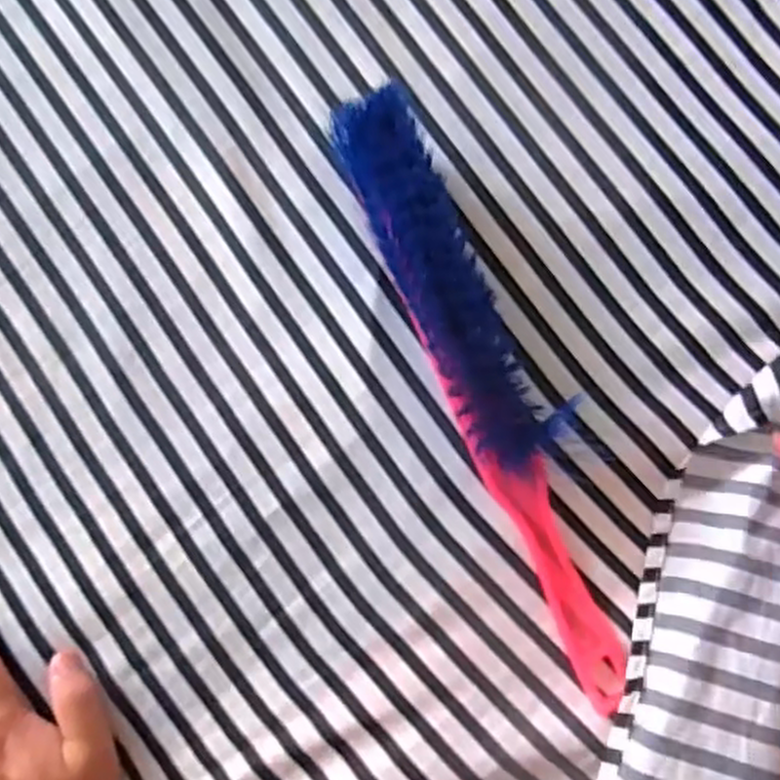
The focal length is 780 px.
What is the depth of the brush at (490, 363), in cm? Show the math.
Edges: (346, 100), (625, 682)
True size parallel to the image plane ≈ 34.2 cm
Size in pixels = √((625 - 346)² + (682 - 100)²) = 645 px
Distance = focal length × true size / size in pixels = 780 × 34.2 / 645 = 41.4 cm
